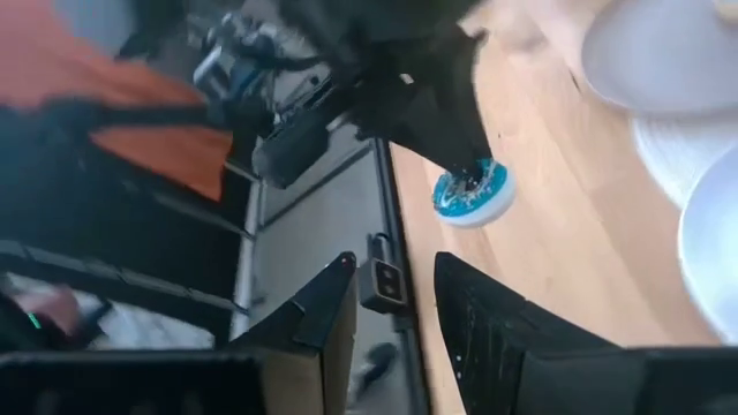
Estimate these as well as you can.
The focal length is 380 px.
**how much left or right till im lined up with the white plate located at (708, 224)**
right 0.214 m

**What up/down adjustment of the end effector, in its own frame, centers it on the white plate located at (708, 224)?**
down 0.042 m

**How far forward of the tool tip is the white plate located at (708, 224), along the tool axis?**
0.129 m

